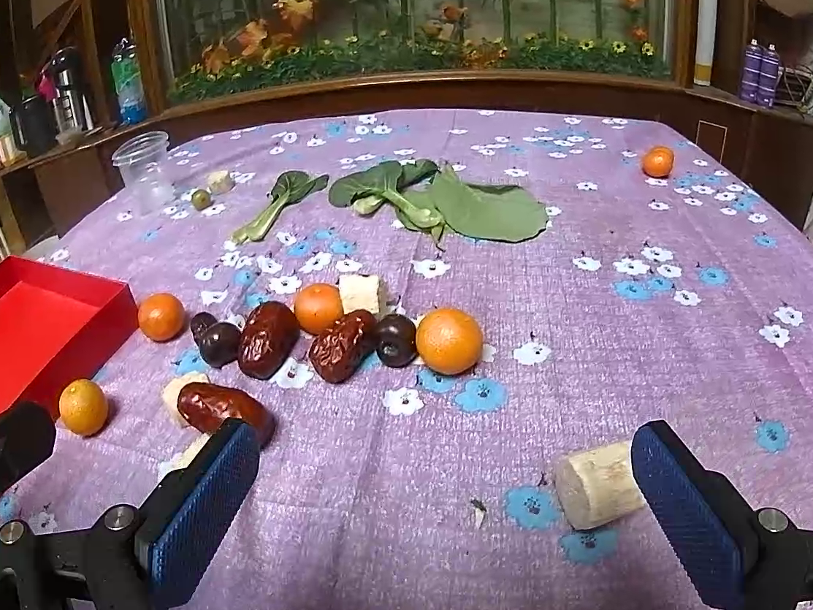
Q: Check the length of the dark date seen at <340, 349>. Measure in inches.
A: 1.6 in.
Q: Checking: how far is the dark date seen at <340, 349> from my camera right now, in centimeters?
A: 22.6 cm.
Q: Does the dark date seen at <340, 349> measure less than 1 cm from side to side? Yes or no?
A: No.
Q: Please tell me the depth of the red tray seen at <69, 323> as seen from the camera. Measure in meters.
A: 0.272 m.
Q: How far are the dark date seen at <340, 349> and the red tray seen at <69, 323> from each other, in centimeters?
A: 26.0 cm.
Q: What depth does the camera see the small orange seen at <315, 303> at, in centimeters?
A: 25.7 cm.
